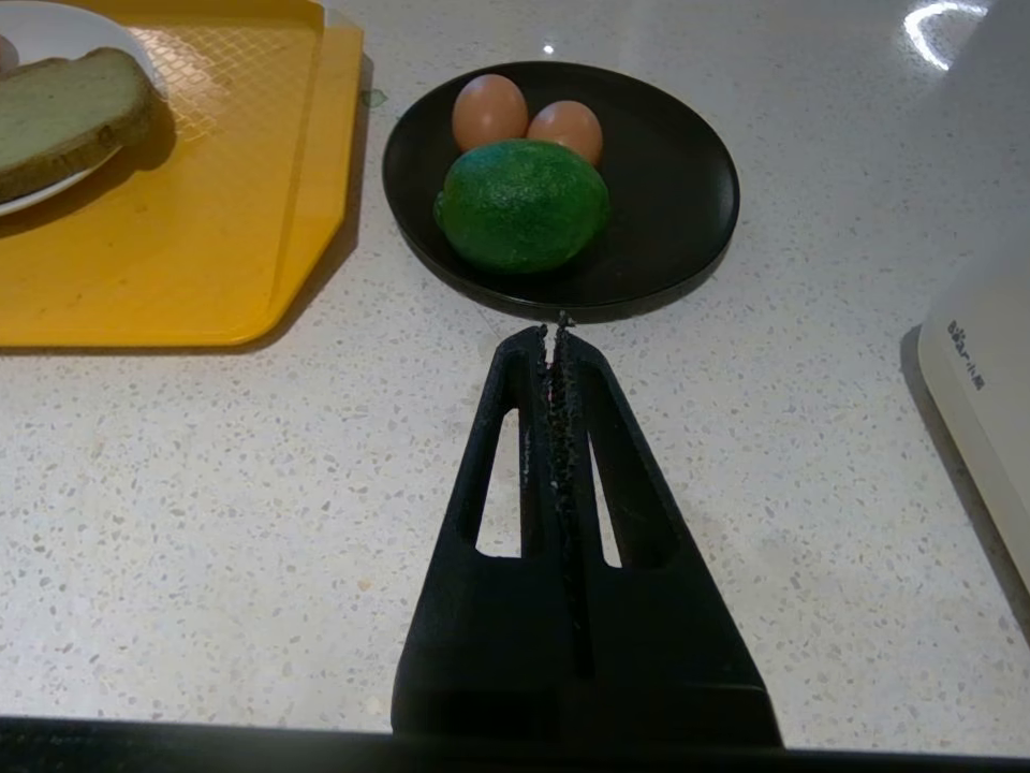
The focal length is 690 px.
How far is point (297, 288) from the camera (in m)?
0.34
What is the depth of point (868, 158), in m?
0.44
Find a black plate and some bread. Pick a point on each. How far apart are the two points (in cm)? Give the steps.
Black plate: pixel (671, 178), depth ≈ 40.3 cm
Bread: pixel (2, 132), depth ≈ 36.7 cm
Difference across the image ≈ 37.1 cm
Depth difference = 40.3 − 36.7 = 3.6 cm
Distance = √(difference across the image² + depth difference²) = √(37.1² + 3.6²) = 37.3 cm
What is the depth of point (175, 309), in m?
0.35
